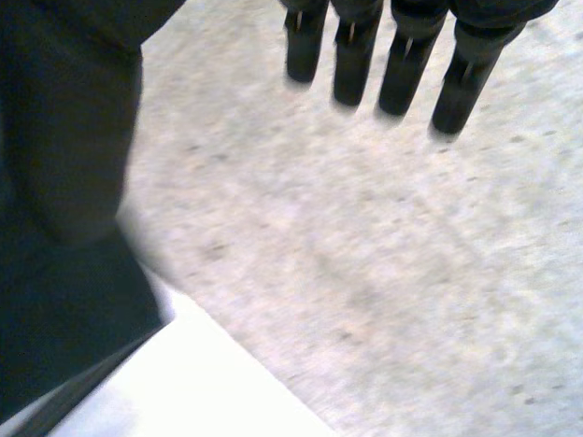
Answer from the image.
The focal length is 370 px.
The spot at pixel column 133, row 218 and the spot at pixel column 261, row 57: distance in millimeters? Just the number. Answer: 270
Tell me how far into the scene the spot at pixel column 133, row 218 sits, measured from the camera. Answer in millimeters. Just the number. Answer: 486
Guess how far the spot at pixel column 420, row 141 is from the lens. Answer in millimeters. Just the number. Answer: 464
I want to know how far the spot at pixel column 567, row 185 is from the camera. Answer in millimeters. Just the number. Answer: 451
